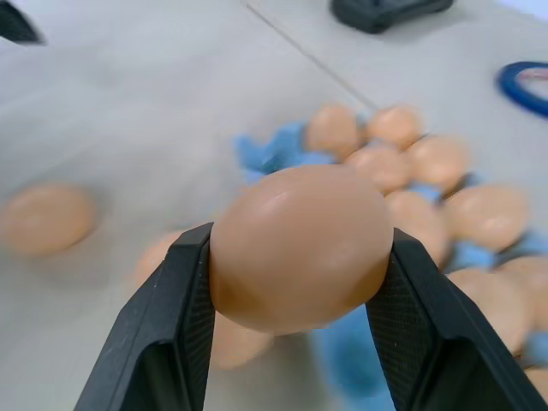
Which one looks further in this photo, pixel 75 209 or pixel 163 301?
pixel 75 209

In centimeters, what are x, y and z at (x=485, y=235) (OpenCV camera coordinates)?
(10.8, 1.4, 16.6)

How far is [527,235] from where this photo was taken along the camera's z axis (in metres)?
0.175

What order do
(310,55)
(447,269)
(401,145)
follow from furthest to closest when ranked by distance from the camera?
(310,55), (401,145), (447,269)

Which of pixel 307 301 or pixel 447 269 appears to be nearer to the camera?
pixel 307 301

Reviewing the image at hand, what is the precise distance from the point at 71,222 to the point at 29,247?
0.024m

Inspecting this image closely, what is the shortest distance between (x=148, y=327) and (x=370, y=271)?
1.85 inches

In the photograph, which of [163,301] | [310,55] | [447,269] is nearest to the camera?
[163,301]

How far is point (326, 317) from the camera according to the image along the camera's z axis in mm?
76

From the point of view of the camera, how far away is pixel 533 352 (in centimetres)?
13.7

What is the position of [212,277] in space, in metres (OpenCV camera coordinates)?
(-0.013, 0.017, 0.080)

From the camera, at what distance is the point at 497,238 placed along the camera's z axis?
16.7 centimetres

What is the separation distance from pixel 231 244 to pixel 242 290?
0.011 m

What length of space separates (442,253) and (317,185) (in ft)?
0.381

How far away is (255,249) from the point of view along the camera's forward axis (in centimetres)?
7.4

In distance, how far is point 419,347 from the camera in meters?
0.063

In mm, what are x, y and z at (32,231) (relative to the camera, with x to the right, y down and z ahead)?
(-127, 13, 181)

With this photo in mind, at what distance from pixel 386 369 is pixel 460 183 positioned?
0.158 metres

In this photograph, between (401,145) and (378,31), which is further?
(378,31)

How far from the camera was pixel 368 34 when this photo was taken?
0.422 meters

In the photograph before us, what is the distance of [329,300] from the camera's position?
74 millimetres

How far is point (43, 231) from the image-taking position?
184mm
